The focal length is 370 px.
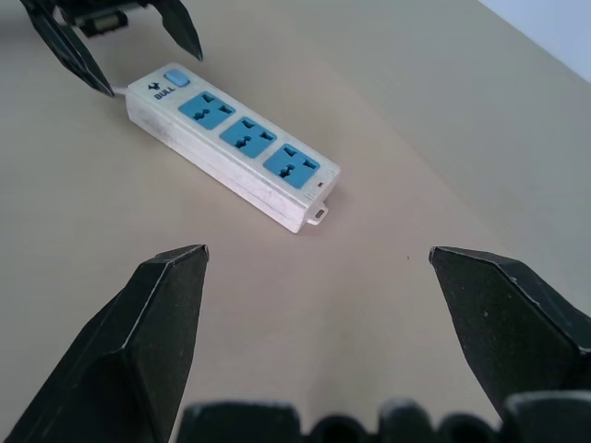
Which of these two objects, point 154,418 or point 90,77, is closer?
point 154,418

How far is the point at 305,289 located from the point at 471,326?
17.4cm

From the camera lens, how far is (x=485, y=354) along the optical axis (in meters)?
0.079

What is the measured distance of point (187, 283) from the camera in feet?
0.288

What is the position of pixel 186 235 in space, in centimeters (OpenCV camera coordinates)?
(-7.2, 1.0, 25.4)

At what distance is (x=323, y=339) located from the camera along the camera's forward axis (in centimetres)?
23.6

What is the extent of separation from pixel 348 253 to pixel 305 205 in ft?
0.184

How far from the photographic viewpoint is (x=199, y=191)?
278 mm

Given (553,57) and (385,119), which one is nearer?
(385,119)

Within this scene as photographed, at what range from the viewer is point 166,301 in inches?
2.85

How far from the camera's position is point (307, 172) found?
267 millimetres

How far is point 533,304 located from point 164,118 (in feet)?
0.863

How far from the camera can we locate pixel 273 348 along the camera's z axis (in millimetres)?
226

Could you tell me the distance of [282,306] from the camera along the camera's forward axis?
0.242 metres

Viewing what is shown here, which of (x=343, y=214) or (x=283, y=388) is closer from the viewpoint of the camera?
(x=283, y=388)

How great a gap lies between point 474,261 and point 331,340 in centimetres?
17.0

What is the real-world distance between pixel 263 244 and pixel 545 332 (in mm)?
213

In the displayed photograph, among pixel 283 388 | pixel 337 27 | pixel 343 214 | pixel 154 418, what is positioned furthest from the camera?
pixel 337 27

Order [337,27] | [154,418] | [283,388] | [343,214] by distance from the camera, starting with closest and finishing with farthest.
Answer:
1. [154,418]
2. [283,388]
3. [343,214]
4. [337,27]

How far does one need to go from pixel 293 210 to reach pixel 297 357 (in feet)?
0.317

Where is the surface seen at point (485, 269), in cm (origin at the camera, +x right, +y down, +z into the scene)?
(4.2, 1.0, 7.8)

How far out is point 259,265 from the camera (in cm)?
25.5

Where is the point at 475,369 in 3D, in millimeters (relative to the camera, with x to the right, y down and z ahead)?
(42, 34, 83)
